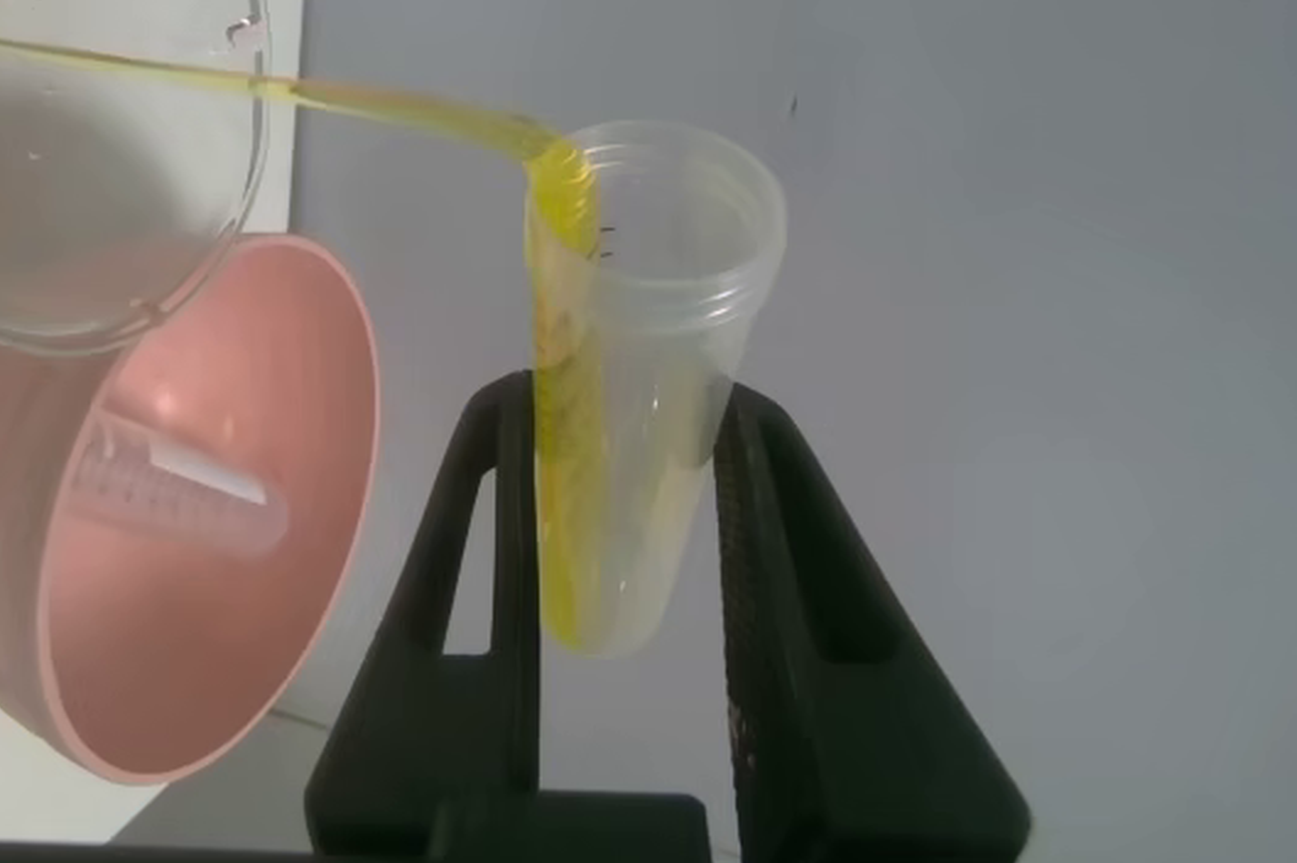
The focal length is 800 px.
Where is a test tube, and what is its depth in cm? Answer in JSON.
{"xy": [155, 486], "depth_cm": 22.0}
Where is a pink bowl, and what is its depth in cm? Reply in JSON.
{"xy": [128, 633], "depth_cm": 24.7}
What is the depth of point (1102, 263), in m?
0.276
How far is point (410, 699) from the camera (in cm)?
7.6
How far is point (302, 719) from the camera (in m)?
0.414
